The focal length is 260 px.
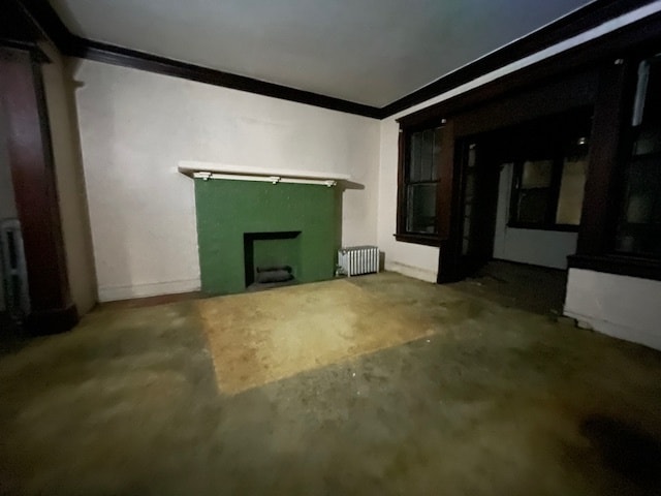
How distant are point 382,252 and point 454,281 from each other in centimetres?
123

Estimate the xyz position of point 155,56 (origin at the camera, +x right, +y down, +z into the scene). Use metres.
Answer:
(-1.82, -1.99, 2.74)

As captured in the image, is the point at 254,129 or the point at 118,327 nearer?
the point at 118,327

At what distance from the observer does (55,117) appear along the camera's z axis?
2207 mm

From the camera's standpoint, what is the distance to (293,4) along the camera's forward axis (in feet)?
6.62

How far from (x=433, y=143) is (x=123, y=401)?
4.18 meters

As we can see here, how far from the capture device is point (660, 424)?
1.23 m

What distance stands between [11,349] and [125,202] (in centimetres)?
152

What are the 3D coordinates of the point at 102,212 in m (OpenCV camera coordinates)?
(-2.36, -0.37, 2.73)

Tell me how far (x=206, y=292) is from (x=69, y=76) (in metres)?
2.45

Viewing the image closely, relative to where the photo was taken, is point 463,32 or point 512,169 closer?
point 463,32

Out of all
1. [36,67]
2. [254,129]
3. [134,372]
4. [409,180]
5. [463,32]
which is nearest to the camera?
[134,372]

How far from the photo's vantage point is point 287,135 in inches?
140

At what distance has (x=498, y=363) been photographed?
173 centimetres

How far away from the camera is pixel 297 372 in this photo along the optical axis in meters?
1.62

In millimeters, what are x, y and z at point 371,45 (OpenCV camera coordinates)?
(395, -1957, 2555)

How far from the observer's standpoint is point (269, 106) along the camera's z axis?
3.38 m

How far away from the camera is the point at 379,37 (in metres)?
2.42

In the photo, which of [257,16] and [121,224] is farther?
[121,224]

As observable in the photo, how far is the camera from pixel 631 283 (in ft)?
6.51

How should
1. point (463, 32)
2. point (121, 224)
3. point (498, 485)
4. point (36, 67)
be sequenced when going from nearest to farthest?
point (498, 485)
point (36, 67)
point (463, 32)
point (121, 224)

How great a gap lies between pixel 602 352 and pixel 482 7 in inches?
106

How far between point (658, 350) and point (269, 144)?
407 centimetres
